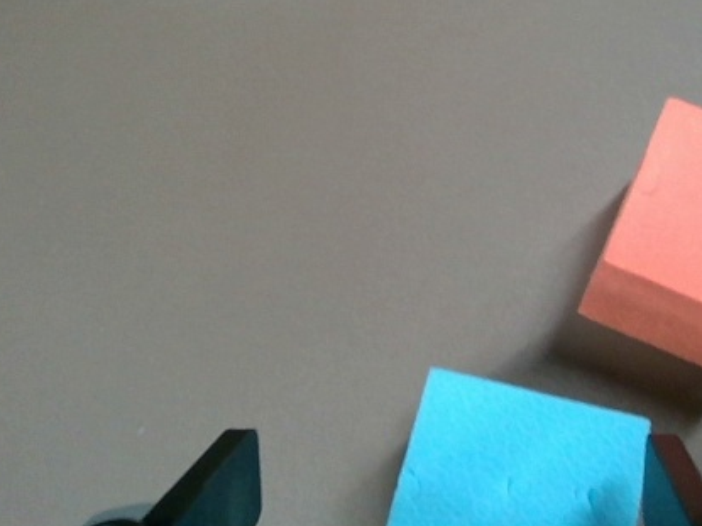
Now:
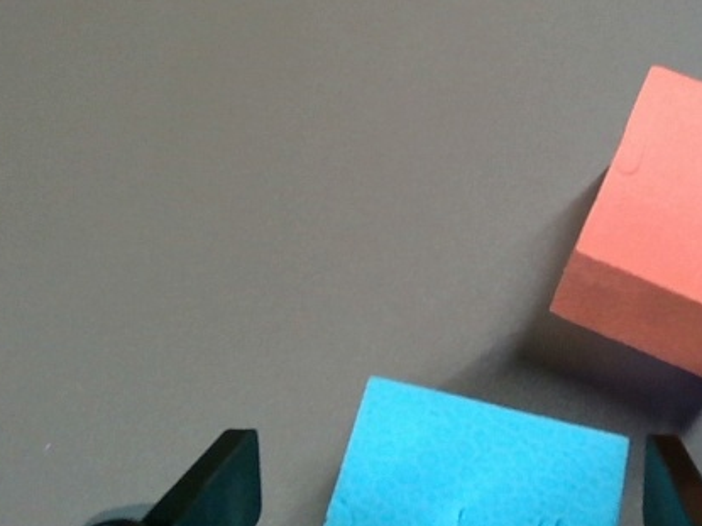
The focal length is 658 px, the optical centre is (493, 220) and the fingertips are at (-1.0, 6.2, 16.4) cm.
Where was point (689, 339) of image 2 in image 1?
[701, 337]
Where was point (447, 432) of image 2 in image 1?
[497, 415]
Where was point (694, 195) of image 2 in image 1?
out of view
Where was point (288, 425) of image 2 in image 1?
[349, 412]
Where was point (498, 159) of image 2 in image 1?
[529, 177]
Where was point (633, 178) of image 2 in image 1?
[652, 197]
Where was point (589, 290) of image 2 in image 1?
[613, 294]
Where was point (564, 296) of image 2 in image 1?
[590, 300]
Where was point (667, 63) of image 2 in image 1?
[682, 92]
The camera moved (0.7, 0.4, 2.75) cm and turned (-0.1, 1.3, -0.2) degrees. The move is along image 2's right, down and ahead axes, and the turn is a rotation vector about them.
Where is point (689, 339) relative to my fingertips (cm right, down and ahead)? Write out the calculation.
Match in image 1: (701, 337)
Lens distortion: small
Without the rotation = (701, 337) rotated by (0.1, -1.3, 0.2) degrees = (684, 336)
Parallax in x = 684 - 689 = -5 px, too small to triangulate
Depth by eye ≈ 18.3 cm
Right of the camera = (x - centre x) * depth / focal length = (689 - 493) * 18.3 / 658 = 5.5 cm
Down from the camera = (y - centre y) * depth / focal length = (339 - 220) * 18.3 / 658 = 3.3 cm
From the fingertips = (right, down, depth) - fingertips = (5.5, 3.3, 18.3) - (-1.0, 6.2, 16.4) = (6.5, -2.9, 1.9) cm
Between the fingers? no
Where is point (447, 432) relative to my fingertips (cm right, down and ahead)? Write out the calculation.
Match in image 1: (497, 415)
Lens distortion: small
Without the rotation = (497, 415) rotated by (0.1, -1.3, 0.2) degrees = (481, 414)
Parallax in x = 481 - 447 = 34 px
Pixels from centre = 481 - 493 = -12 px
Depth = (focal length * move right - pixels from centre * move ahead) / parallax = (658 * 0.7 - (-12) * 2.75) / 34 = (460.6 - (-33)) / 34 = 493.6 / 34 = 14.5 cm
Right of the camera = (x - centre x) * depth / focal length = (447 - 493) * 14.5 / 658 = -1.0 cm
Down from the camera = (y - centre y) * depth / focal length = (432 - 220) * 14.5 / 658 = 4.7 cm
From the fingertips = (right, down, depth) - fingertips = (-1.0, 4.7, 14.5) - (-1.0, 6.2, 16.4) = (0.0, -1.5, -1.9) cm
Between the fingers? maybe
